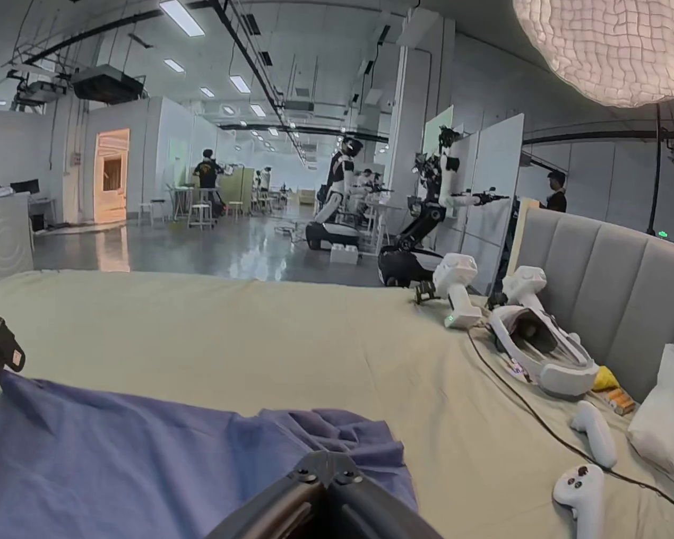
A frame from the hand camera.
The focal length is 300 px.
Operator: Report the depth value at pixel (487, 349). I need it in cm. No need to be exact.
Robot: 60 centimetres.
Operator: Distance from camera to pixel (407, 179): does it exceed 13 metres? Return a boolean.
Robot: False
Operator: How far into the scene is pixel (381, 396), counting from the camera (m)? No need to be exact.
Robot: 0.41 metres.
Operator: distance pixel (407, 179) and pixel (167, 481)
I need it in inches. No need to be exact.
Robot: 233 inches.
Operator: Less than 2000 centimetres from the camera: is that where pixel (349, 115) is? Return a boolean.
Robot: True
